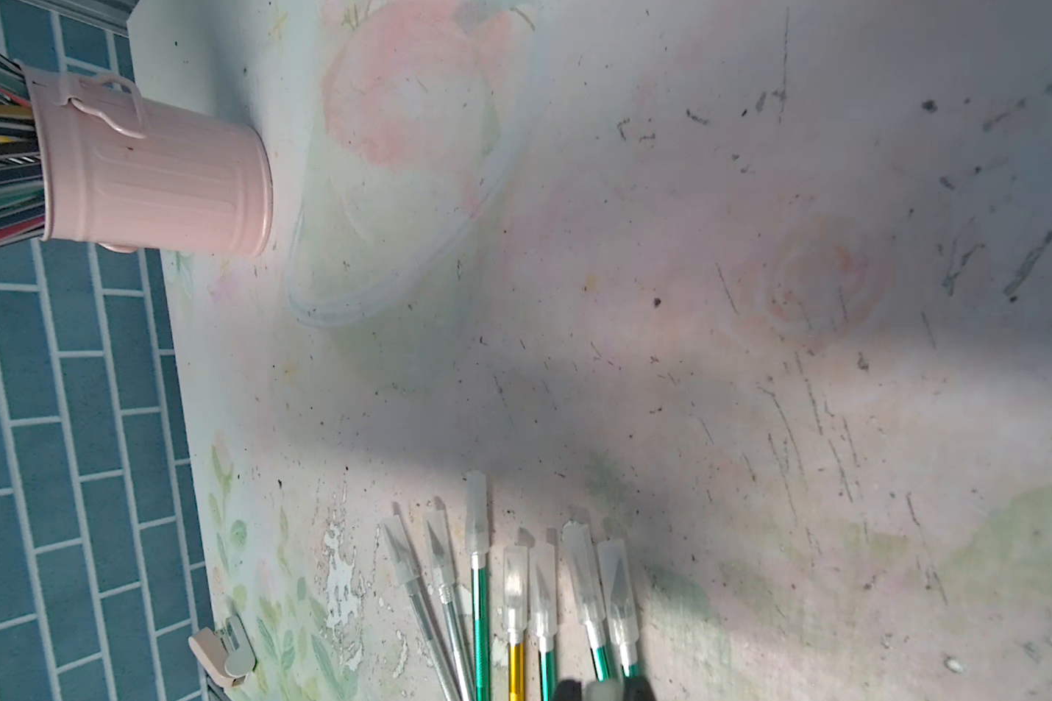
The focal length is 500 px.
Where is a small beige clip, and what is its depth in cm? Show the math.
Location: (222, 649)
Edge pixels: (214, 631), (239, 684)
Span in the image = √((239 - 214)² + (684 - 631)²) = 59 px
Actual span ≈ 5.9 cm
Depth = focal length × actual span / span in the image = 500 × 5.9 / 59 = 50.0 cm
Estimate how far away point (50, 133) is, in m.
0.274
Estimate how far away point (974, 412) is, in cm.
13.8
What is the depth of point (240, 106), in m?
0.379
